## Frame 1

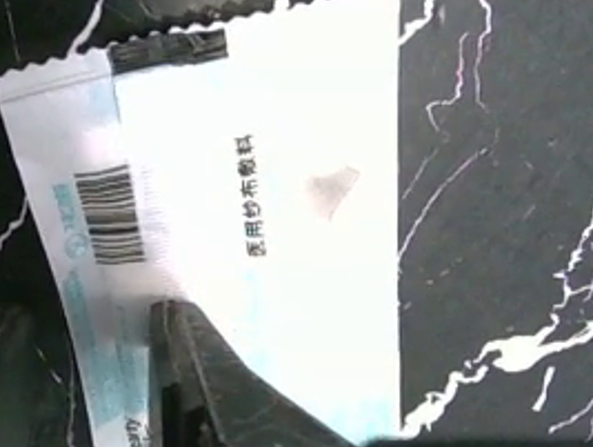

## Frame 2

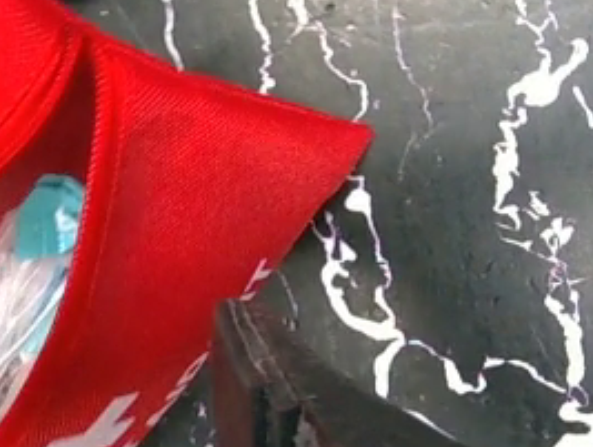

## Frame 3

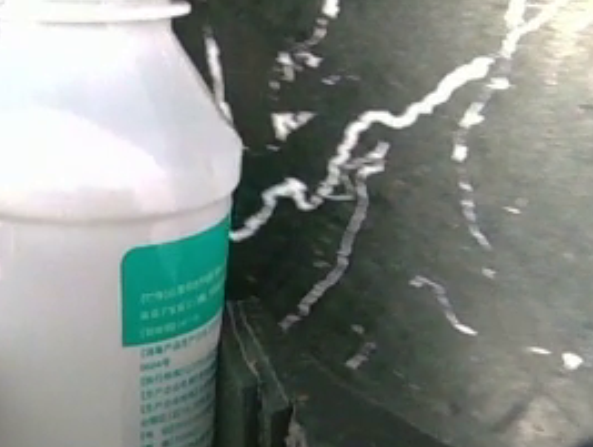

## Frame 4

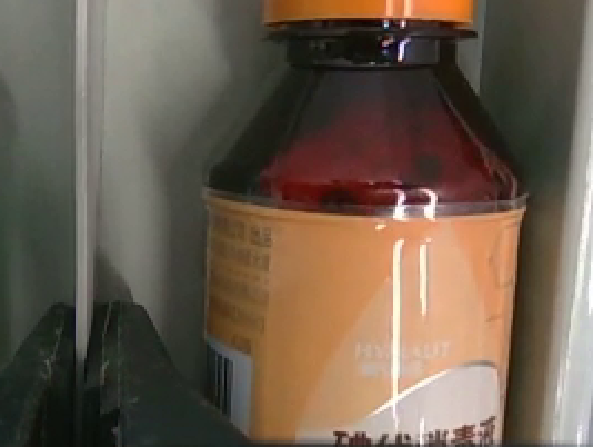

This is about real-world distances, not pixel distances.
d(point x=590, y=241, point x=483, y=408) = 2.7 centimeters
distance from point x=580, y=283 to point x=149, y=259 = 6.6 centimeters
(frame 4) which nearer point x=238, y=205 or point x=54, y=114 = point x=238, y=205
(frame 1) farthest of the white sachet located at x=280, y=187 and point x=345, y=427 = point x=345, y=427
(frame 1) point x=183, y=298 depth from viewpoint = 15.1 centimeters
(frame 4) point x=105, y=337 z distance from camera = 12.3 centimeters
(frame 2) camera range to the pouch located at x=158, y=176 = 18.5 centimeters
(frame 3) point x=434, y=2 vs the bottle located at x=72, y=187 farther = point x=434, y=2
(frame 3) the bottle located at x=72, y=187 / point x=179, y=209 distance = 1.4 centimeters
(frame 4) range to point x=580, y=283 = 12.7 centimeters
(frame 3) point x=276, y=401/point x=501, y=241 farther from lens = point x=501, y=241
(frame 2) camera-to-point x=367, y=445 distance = 8.5 centimeters
